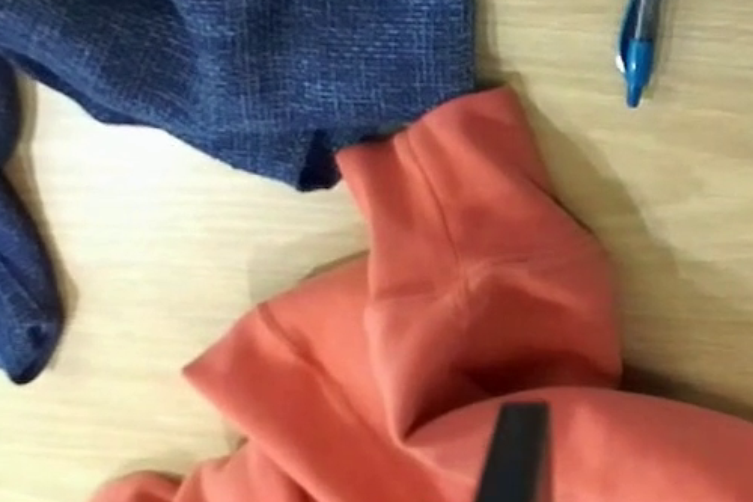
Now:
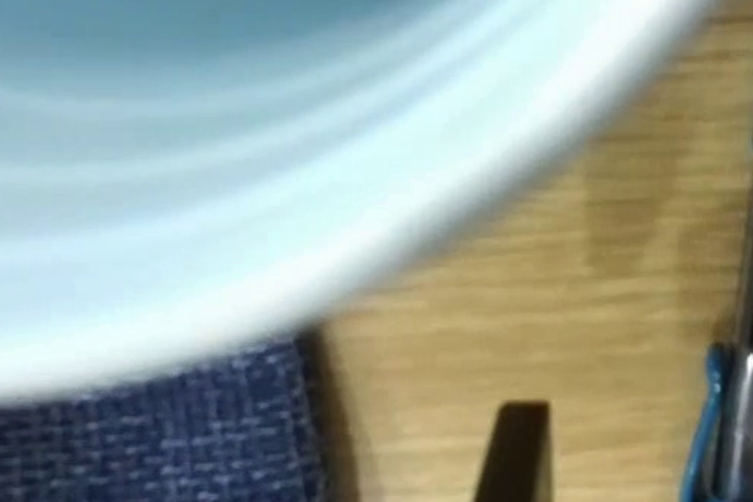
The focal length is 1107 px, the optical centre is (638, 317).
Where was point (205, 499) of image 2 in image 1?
[425, 6]
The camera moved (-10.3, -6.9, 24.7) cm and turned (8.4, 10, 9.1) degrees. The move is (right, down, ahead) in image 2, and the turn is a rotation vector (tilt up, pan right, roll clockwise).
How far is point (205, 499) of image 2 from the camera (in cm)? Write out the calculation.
In image 1: (425, 6)
Lens distortion: small
With the camera's turn undone = (425, 6) rotated by (-8.4, -10, -9.1) degrees = (189, 217)
Parallax in y = 217 − 499 = -282 px
Pixels from centre = 217 − 317 = -100 px
Depth = (focal length × move down − pixels from centre × move ahead) / parallax = (1107 × (-6.9) − (-100) × 24.7) / (-282) = (-7638.3 − (-2470)) / (-282) = -5168.3 / (-282) = 18.3 cm
